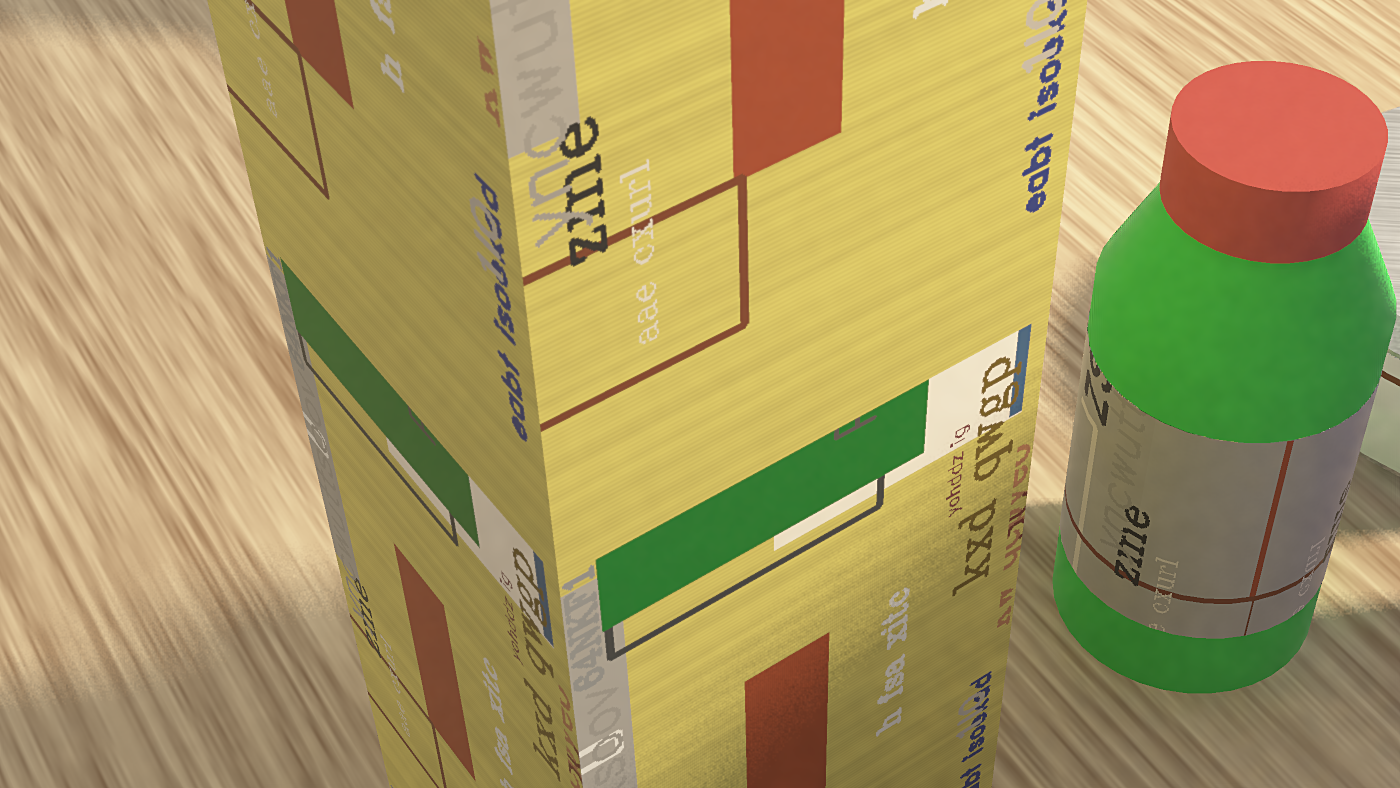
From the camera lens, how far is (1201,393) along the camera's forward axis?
12.04 inches

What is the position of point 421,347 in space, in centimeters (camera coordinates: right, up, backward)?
(-2.9, 0.5, -21.9)

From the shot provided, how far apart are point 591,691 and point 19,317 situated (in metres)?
0.241

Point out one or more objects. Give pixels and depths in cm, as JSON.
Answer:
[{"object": "bottle", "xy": [1227, 383], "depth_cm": 30.3}]

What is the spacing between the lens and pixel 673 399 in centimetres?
20.8

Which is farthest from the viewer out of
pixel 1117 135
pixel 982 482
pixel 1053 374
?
pixel 1117 135

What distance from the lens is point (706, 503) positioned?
0.222 meters

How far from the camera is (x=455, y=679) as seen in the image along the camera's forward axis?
26.9cm

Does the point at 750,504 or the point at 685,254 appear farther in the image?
the point at 750,504

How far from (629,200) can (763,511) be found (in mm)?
53

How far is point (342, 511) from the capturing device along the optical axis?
281mm

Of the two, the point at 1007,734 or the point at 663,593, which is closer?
the point at 663,593

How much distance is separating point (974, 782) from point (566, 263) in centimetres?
14.3

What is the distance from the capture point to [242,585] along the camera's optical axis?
1.234ft

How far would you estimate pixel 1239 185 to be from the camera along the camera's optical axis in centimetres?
28.8

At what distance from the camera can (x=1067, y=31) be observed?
0.692 ft

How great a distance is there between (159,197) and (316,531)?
10.8 centimetres

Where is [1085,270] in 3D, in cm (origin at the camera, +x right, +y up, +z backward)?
(7.9, 2.5, -42.9)
